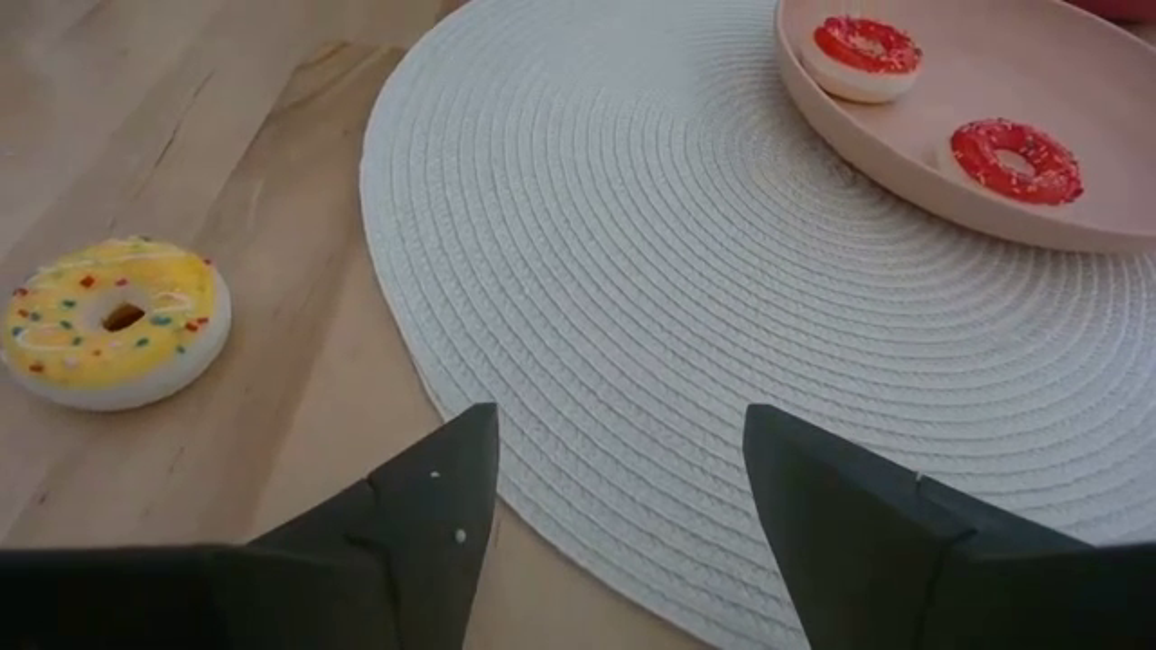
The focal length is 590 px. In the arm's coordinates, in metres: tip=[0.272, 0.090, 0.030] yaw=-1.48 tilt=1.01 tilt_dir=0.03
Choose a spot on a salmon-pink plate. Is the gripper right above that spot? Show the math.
Salmon-pink plate: at (1030, 64)
Spot straight below the gripper: (601, 510)
Gap right in the image ≈ 0.217 m
Gap up in the image ≈ 0.228 m
Image right, in the arm's axes = (cos(yaw), sin(yaw)) = (cos(-1.48), sin(-1.48)) = (0.091, -0.996)
Image up, in the arm's axes = (-sin(yaw), cos(yaw)) = (0.996, 0.091)
Move = gap right × image right + gap up × image up = 0.217 × (0.091, -0.996) + 0.228 × (0.996, 0.091) = (0.247, -0.195) m
New position = tip + move = (0.272, 0.090) + (0.247, -0.195) = (0.519, -0.105) m
Distance to move = √(0.247² + (-0.195)²) = 0.315 m
Lined up (within 0.02 m)? 0.315 ≥ 0.02, so no
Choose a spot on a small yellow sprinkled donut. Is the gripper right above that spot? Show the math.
Small yellow sprinkled donut: at (118, 316)
Spot straight below the gripper: (601, 510)
Gap right in the image ≈ -0.125 m
Gap up in the image ≈ 0.040 m
Image right, in the arm's axes = (cos(yaw), sin(yaw)) = (cos(-1.48), sin(-1.48)) = (0.091, -0.996)
Image up, in the arm's axes = (-sin(yaw), cos(yaw)) = (0.996, 0.091)
Move = gap right × image right + gap up × image up = -0.125 × (0.091, -0.996) + 0.040 × (0.996, 0.091) = (0.028, 0.128) m
New position = tip + move = (0.272, 0.090) + (0.028, 0.128) = (0.300, 0.218) m
Distance to move = √(0.028² + 0.128²) = 0.131 m
Lined up (within 0.02 m)? 0.131 ≥ 0.02, so no
